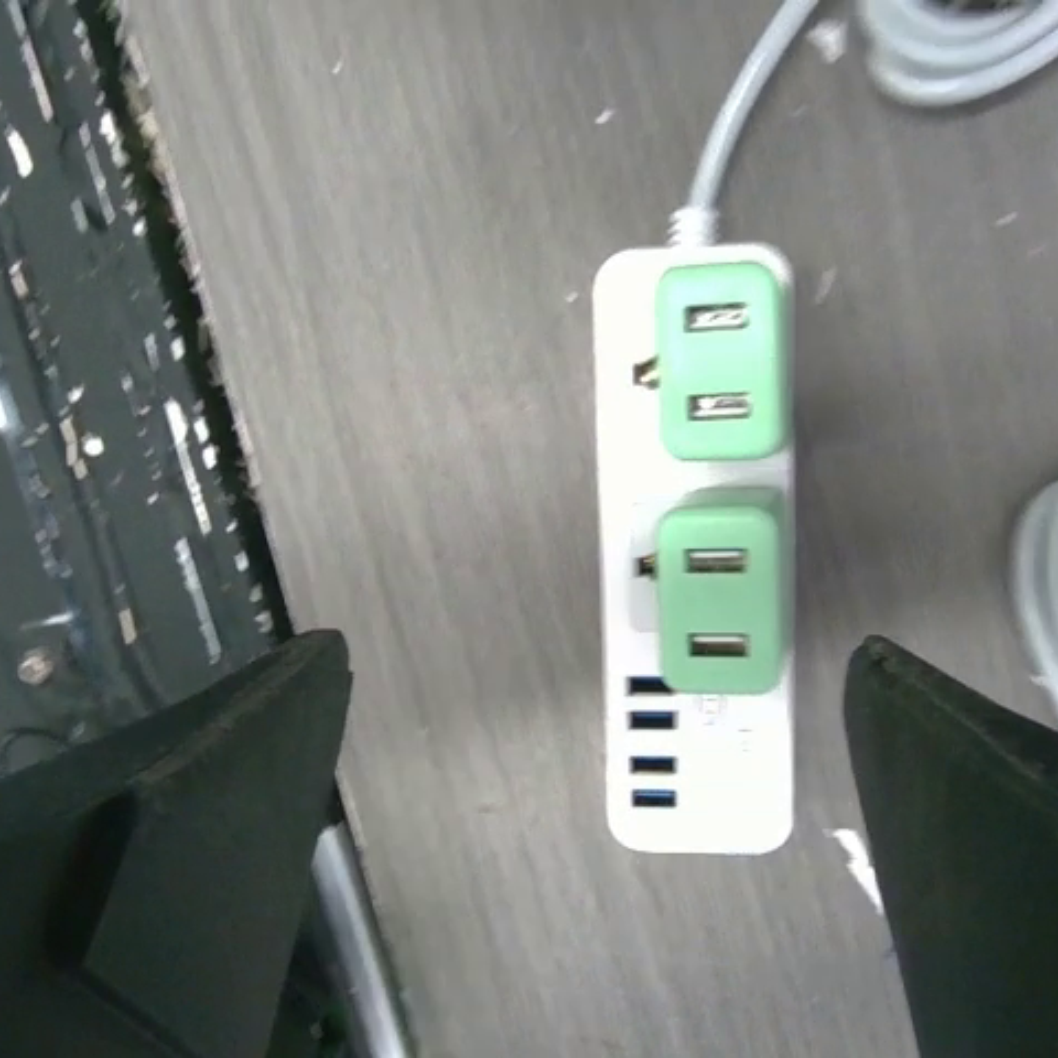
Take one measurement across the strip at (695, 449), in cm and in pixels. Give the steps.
Actual span ≈ 18.5 cm
Opposite edges: (685, 854), (703, 154)
Span in pixels = √((703 - 685)² + (854 - 154)²) = 700 px
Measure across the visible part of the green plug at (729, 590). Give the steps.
Actual span ≈ 2.7 cm
Opposite edges: (655, 590), (787, 590)
Span in pixels = 787 - 655 = 132 px
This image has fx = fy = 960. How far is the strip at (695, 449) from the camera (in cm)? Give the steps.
Depth = focal length × actual span / span in pixels = 960 × 18.5 / 700 = 25.4 cm
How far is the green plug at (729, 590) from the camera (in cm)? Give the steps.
Depth = focal length × actual span / span in pixels = 960 × 2.7 / 132 = 19.6 cm
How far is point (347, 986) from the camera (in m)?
0.305
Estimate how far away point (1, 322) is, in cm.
28.8
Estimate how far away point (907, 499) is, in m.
0.266
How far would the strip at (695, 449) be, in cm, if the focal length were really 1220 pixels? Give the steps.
Depth = focal length × actual span / span in pixels = 1220 × 18.5 / 700 = 32.2 cm
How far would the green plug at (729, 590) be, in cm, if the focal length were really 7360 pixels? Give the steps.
Depth = focal length × actual span / span in pixels = 7360 × 2.7 / 132 = 150.5 cm
